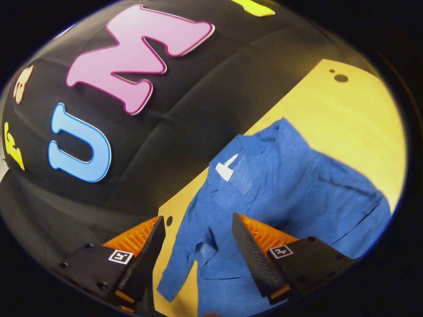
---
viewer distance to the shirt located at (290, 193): 22.0 cm
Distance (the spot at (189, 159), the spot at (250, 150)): 21.2 cm
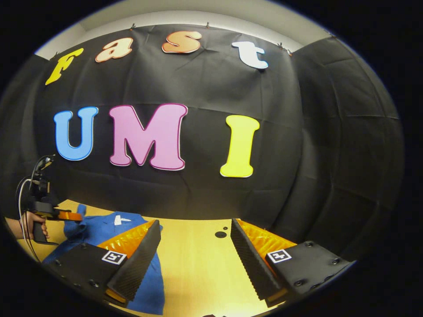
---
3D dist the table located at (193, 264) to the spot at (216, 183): 41.4 cm
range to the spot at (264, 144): 65.6 cm
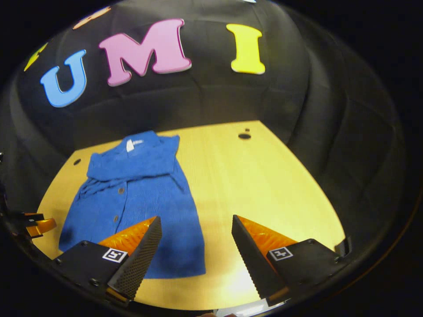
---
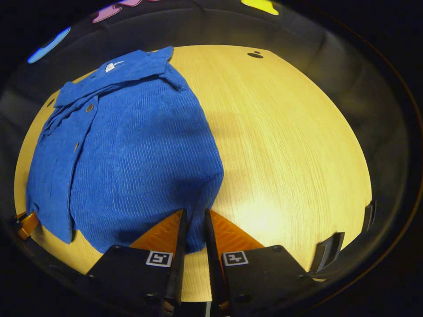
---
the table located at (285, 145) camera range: 19.0 cm
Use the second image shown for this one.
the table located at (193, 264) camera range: 36.0 cm
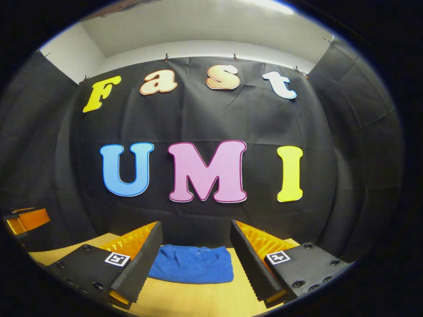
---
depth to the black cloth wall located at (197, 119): 64.9 cm
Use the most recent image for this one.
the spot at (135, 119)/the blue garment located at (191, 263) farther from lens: the spot at (135, 119)
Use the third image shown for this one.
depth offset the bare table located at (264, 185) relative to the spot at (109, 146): -19.8 cm
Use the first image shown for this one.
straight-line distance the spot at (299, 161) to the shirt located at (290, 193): 7.8 cm
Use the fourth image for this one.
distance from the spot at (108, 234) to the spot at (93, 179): 8.4 cm
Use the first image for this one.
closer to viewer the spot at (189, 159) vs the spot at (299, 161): the spot at (299, 161)
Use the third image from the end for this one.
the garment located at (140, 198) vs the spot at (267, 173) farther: the spot at (267, 173)
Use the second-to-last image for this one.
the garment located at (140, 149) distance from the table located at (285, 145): 20.3 cm
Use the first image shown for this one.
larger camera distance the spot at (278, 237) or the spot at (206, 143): the spot at (206, 143)
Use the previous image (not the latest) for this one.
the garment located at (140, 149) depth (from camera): 15.9 cm
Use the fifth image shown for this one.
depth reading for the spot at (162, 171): 61.6 cm
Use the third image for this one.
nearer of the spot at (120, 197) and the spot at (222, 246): the spot at (222, 246)
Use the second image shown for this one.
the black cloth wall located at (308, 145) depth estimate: 66.3 cm
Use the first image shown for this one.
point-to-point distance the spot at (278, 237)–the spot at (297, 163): 21.1 cm
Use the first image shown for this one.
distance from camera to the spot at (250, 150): 38.2 cm
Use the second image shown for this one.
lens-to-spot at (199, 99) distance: 55.1 cm
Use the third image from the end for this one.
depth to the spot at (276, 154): 49.1 cm
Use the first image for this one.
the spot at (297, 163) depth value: 25.0 cm
